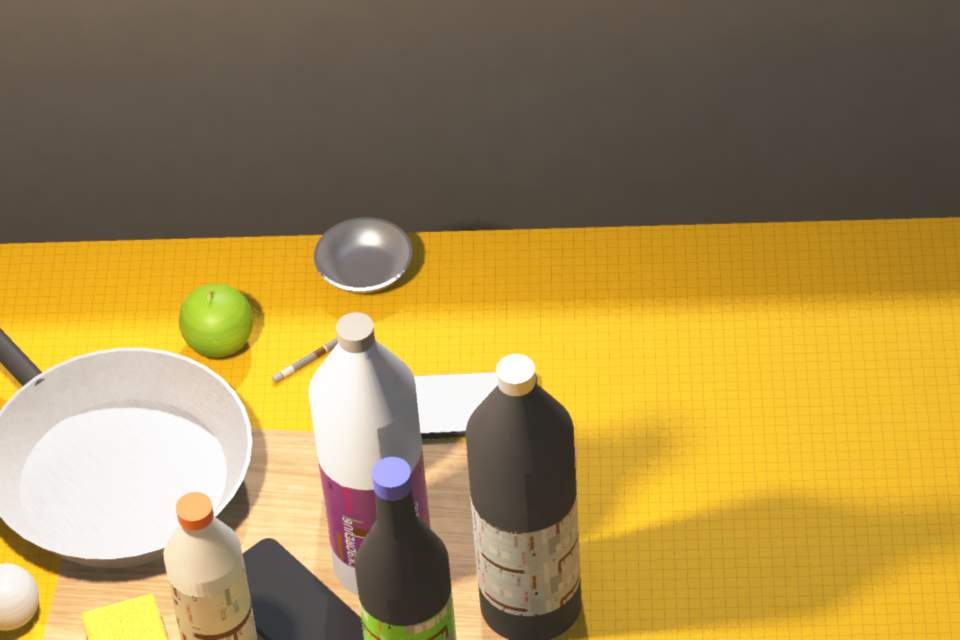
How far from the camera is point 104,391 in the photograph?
2.96 metres

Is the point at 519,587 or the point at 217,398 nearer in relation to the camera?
the point at 519,587

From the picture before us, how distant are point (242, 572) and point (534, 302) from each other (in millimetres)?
475

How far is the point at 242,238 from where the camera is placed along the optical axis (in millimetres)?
3097

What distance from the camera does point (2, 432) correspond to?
9.537 feet

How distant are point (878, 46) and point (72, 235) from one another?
2.854ft

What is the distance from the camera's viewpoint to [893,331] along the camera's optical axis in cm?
297.9

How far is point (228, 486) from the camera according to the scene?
2.88 metres

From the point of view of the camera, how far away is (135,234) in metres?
3.42

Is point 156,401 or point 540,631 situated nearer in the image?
point 540,631

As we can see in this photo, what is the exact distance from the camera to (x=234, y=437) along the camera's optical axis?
2.90 metres

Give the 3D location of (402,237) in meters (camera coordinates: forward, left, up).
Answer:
(3.057, 0.073, 0.078)

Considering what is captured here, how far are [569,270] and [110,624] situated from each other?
58.1cm

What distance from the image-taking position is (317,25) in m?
3.19

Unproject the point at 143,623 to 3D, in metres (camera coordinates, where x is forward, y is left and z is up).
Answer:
(2.756, 0.286, -0.258)

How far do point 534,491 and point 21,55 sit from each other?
882 millimetres

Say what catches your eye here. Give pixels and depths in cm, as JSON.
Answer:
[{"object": "pan", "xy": [115, 450], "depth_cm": 292.8}, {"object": "bowl", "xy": [363, 255], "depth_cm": 306.9}]

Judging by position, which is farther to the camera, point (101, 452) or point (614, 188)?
point (614, 188)
